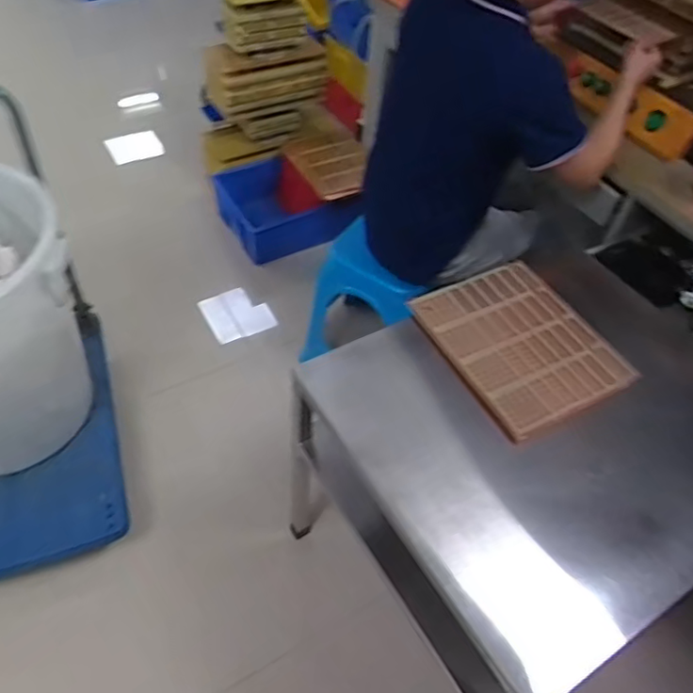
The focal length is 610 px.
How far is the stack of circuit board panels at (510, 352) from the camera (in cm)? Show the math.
Edge pixels: (471, 277), (577, 413)
True size ≈ 32.2 cm
Apparent size = √((577 - 471)² + (413 - 277)²) = 172 px
Distance = focal length × true size / apparent size = 610 × 32.2 / 172 = 114.2 cm
